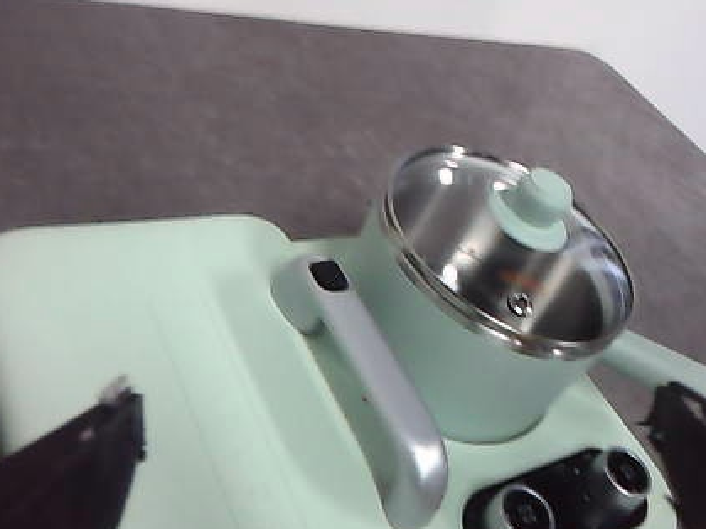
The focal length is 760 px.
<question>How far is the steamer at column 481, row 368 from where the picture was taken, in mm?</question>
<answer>387 millimeters</answer>
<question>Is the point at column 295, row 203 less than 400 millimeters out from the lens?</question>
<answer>No</answer>
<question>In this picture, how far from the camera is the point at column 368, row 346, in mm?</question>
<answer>355 millimeters</answer>
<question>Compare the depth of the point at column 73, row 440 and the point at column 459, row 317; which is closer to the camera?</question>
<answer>The point at column 73, row 440</answer>
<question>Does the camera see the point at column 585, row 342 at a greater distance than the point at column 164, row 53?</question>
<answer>No</answer>
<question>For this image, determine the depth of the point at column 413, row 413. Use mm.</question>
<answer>335 millimeters</answer>
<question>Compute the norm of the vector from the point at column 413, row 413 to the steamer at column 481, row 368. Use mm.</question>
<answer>65 millimeters</answer>
